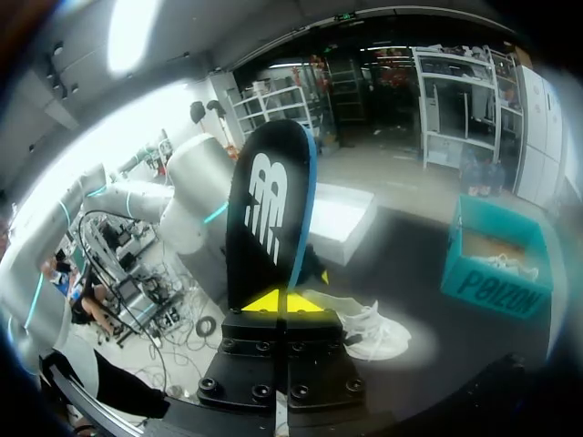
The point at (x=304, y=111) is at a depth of 3.46 metres.
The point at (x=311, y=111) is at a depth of 3.05 metres.
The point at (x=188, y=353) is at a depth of 1.11 metres.
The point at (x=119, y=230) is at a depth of 2.40 metres.
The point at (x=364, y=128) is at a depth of 4.35 metres.
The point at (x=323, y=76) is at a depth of 2.70 metres.
